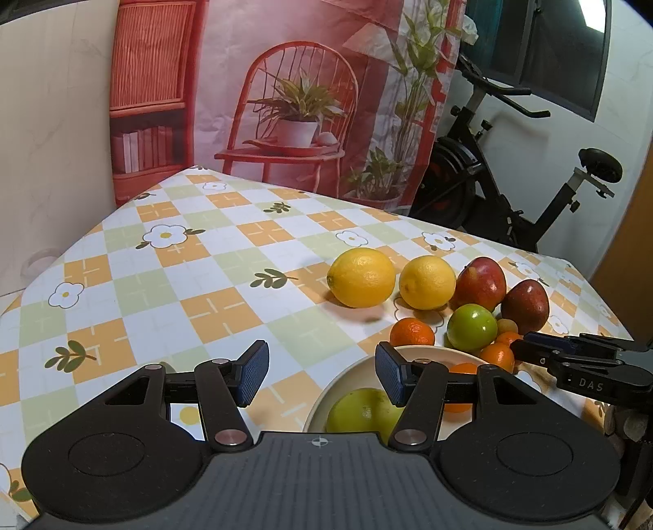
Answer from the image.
Depth reading at the spot at pixel <440, 188>, in m? Format: JSON
Answer:
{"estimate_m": 1.323}
What's the depth to the spot at pixel <129, 61>, in m? Format: JSON
Answer:
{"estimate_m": 0.443}
whats closer to the camera the spot at pixel <293, 194> or the spot at pixel <135, 362>
Format: JSON
Answer:
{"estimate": "spot at pixel <135, 362>"}
How far is it from the spot at pixel <135, 362> over to the spot at pixel <293, 194>, in m? Format: JSON
Answer:
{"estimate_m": 0.379}
Which one is closer to the lens, the spot at pixel <474, 101> or the spot at pixel <225, 115>, in this image? Format: JSON
Answer:
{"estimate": "spot at pixel <225, 115>"}
Depth reading at the spot at pixel <463, 223>, in m? Format: JSON
Answer:
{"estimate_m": 1.341}
